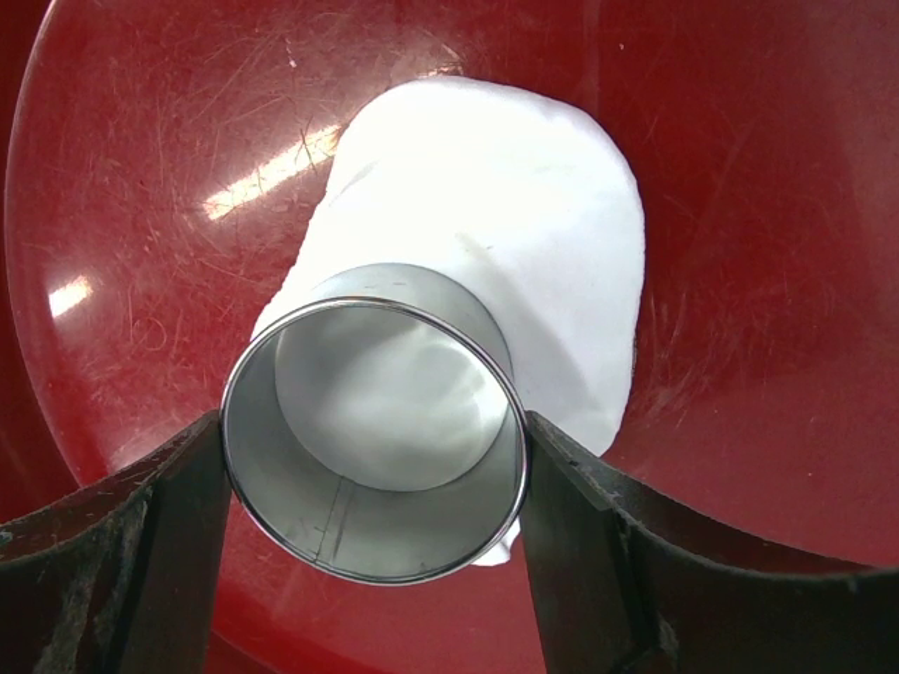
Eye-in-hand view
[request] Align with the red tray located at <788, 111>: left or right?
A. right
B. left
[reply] A. right
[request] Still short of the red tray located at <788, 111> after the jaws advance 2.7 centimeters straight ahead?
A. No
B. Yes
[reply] B. Yes
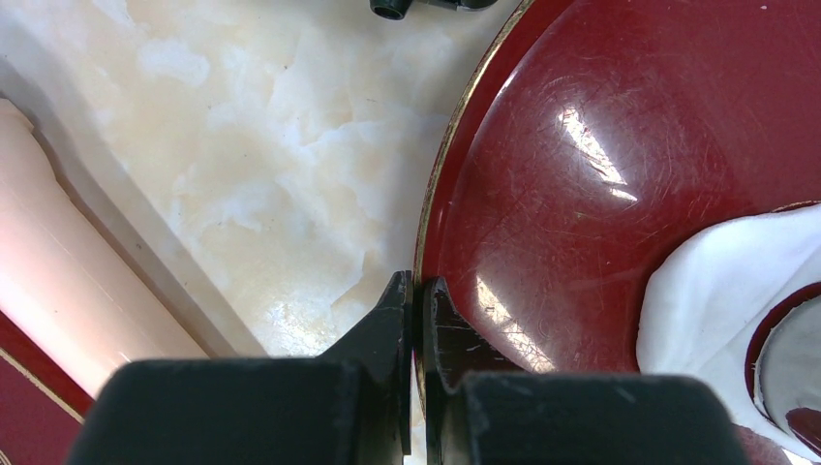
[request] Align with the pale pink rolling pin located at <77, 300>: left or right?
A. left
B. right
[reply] A. left
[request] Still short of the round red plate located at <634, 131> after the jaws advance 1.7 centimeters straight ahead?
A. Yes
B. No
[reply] A. Yes
